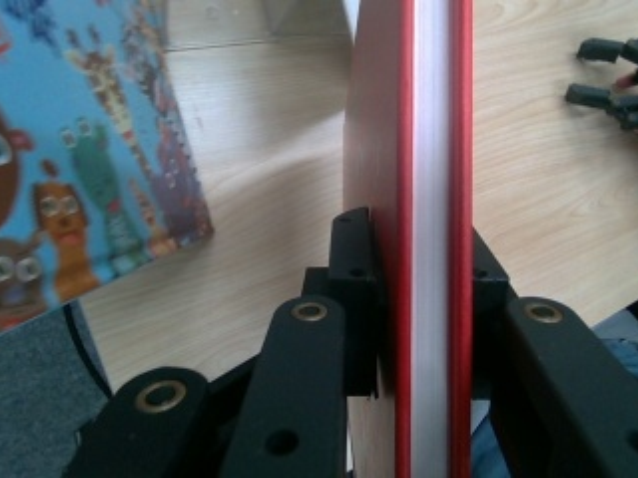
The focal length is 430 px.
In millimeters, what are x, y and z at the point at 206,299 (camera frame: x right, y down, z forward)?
(-79, 43, 316)

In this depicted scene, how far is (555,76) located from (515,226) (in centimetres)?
17.0

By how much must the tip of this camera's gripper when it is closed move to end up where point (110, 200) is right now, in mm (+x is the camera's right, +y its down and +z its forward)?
(-102, -18, 70)

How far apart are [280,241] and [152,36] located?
0.529ft

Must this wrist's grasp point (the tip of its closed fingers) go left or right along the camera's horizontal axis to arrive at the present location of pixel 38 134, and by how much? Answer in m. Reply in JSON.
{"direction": "left", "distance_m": 0.109}

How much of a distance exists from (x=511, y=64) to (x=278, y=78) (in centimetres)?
24.3

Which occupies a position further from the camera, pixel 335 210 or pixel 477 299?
pixel 335 210

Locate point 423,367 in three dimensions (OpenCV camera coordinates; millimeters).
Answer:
(17, 21, 69)

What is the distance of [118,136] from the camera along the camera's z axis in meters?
0.203

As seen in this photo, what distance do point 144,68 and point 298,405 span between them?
25.6 centimetres

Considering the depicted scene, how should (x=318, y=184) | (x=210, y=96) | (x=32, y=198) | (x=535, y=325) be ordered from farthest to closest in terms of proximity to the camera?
(x=318, y=184)
(x=210, y=96)
(x=32, y=198)
(x=535, y=325)

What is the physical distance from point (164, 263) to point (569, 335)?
28.2cm

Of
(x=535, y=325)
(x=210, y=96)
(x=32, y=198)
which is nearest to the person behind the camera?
(x=535, y=325)

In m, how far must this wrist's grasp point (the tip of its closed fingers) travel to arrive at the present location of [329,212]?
0.239

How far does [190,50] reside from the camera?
313mm

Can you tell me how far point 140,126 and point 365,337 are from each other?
19.3 cm

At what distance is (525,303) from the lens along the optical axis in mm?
74

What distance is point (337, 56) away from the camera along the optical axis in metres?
0.352

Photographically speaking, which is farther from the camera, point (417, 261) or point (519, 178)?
point (519, 178)

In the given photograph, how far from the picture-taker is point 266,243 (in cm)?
33.1

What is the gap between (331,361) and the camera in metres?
0.062

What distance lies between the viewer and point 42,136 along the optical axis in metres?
0.148

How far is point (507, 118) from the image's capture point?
413mm

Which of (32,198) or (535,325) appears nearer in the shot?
(535,325)

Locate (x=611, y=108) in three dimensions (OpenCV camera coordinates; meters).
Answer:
(0.295, -0.132, 0.412)

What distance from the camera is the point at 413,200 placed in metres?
0.070

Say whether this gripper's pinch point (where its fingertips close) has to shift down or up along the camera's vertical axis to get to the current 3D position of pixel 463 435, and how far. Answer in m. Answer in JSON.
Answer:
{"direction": "down", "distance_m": 0.030}
